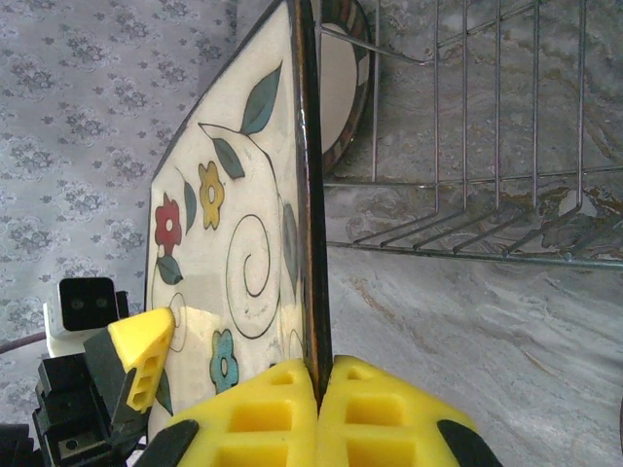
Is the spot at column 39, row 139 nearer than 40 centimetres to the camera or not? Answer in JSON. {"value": false}
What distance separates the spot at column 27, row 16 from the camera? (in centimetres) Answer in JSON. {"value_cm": 53.7}
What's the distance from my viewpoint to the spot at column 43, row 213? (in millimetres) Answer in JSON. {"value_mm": 550}
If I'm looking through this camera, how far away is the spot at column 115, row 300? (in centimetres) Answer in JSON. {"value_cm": 30.5}
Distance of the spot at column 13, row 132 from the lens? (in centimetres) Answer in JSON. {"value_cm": 52.9}
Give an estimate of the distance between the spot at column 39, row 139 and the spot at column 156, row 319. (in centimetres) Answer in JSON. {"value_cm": 47.3}
